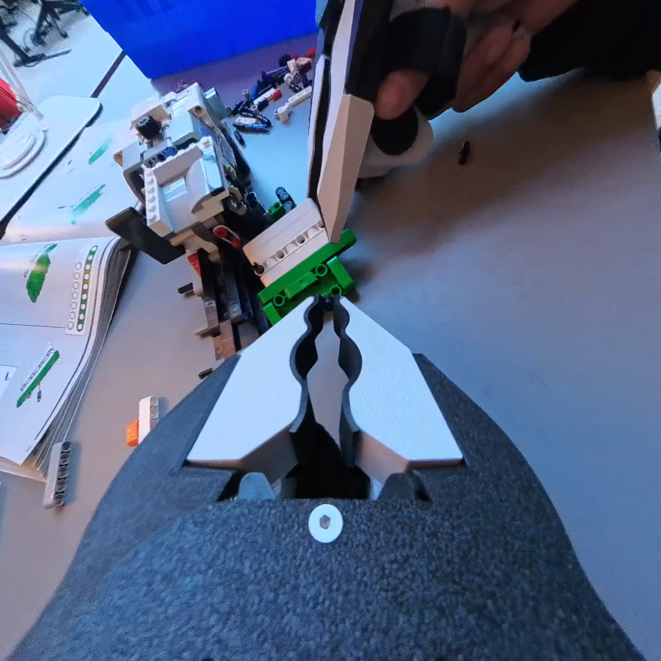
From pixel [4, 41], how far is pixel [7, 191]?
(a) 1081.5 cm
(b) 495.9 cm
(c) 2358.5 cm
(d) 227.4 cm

b

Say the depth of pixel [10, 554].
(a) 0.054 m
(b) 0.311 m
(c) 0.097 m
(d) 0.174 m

d

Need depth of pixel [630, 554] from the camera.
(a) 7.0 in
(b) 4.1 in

b

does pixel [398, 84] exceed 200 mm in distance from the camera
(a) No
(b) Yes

a

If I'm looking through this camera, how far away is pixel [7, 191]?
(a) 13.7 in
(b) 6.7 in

a

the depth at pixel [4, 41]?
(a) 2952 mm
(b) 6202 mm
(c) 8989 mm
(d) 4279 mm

a

